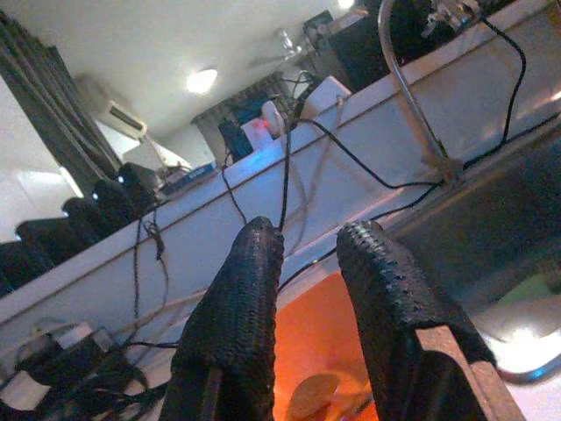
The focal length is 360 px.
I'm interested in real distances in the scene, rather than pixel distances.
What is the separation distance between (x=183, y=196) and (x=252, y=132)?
0.19 meters

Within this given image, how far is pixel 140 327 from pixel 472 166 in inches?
27.24

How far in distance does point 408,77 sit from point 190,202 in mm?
454

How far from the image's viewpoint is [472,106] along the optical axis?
681 mm

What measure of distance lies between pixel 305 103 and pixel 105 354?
0.55 metres

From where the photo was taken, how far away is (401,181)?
0.68 metres

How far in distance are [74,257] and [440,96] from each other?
73.6 cm

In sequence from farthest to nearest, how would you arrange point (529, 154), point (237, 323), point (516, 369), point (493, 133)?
point (493, 133) > point (529, 154) > point (516, 369) > point (237, 323)

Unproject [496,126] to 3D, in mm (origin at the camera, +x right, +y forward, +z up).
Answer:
(414, 693, 169)

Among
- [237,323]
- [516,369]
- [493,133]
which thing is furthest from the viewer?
[493,133]

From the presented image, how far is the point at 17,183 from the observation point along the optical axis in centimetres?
98.6

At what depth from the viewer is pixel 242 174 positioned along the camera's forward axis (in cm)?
63.1

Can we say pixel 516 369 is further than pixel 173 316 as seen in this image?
No

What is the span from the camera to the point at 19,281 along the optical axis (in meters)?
0.66

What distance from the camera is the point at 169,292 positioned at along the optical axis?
64.8 centimetres

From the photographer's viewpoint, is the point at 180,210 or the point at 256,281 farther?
the point at 180,210

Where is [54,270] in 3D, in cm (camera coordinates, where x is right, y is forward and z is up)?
(-41.2, 62.5, -10.4)

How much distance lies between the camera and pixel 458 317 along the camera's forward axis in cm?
6.3

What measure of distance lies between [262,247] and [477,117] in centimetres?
73.2

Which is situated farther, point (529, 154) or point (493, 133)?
point (493, 133)

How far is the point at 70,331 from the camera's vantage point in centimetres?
57.4

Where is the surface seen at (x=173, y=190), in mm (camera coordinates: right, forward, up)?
(-190, 596, 36)

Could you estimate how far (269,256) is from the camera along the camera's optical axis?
0.290ft
